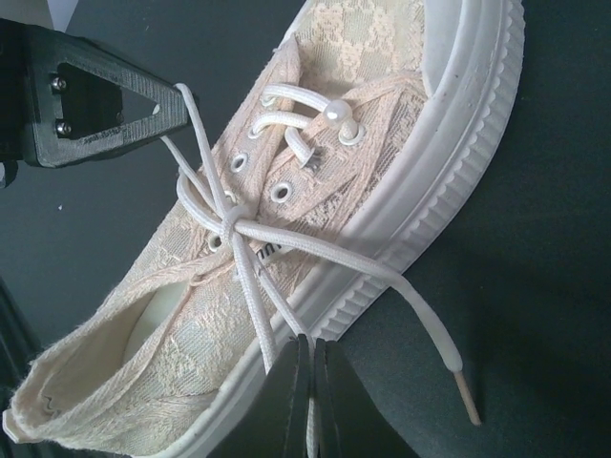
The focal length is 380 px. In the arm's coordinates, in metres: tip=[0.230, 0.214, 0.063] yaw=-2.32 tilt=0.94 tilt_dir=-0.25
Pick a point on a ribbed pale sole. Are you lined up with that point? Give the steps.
Ribbed pale sole: at (329, 317)
Where the gripper would land if it went straight down: (401, 359)
Error right in the picture ≈ -0.018 m
Error up in the picture ≈ 0.015 m
Picture right, in the arm's axes = (cos(yaw), sin(yaw)) = (cos(-2.32), sin(-2.32)) = (-0.681, -0.732)
Picture up, in the arm's axes = (-sin(yaw), cos(yaw)) = (0.732, -0.681)
Move = error right · picture right + error up · picture up = -0.018 · (-0.681, -0.732) + 0.015 · (0.732, -0.681) = (0.023, 0.003) m
New position = tip + move = (0.230, 0.214) + (0.023, 0.003) = (0.253, 0.217) m
Length of the move = √(0.023² + 0.003²) = 0.023 m
Lined up (within 0.02 m)? 0.023 ≥ 0.02, so no
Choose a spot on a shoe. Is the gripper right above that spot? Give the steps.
Shoe: at (361, 138)
Where the gripper would land if it went straight down: (401, 359)
Error right in the picture ≈ 0.009 m, ignoring height (the point only appears left of the landing spot because of the viewpoint)
Error up in the picture ≈ 0.071 m
Picture right, in the arm's axes = (cos(yaw), sin(yaw)) = (cos(-2.32), sin(-2.32)) = (-0.681, -0.732)
Picture up, in the arm's axes = (-sin(yaw), cos(yaw)) = (0.732, -0.681)
Move = error right · picture right + error up · picture up = 0.009 · (-0.681, -0.732) + 0.071 · (0.732, -0.681) = (0.046, -0.055) m
New position = tip + move = (0.230, 0.214) + (0.046, -0.055) = (0.276, 0.159) m
Length of the move = √(0.046² + (-0.055)²) = 0.072 m
Lined up (within 0.02 m)? 0.072 ≥ 0.02, so no
